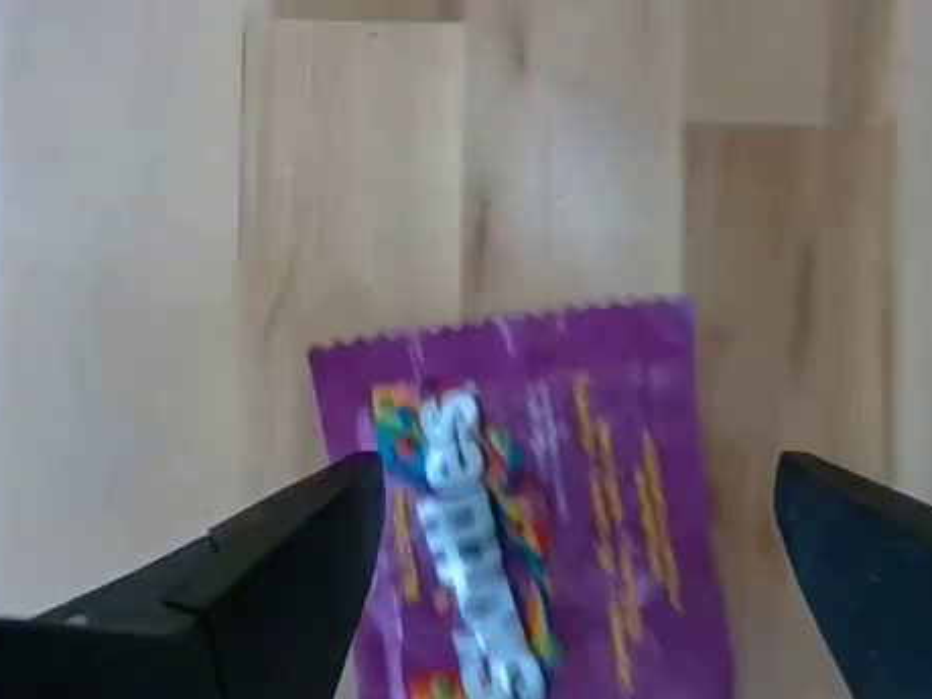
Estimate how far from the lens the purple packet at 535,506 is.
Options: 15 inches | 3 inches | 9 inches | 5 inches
5 inches
